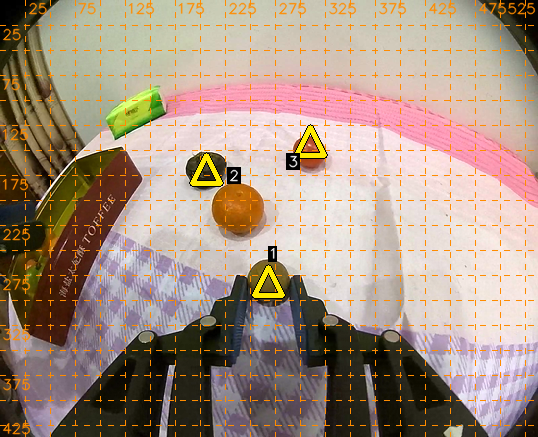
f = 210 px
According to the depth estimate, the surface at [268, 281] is 10.9 centimeters from the camera.
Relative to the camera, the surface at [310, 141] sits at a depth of 17.5 centimeters.
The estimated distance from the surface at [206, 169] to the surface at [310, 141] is 9.9 centimeters.
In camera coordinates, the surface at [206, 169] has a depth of 17.9 centimeters.
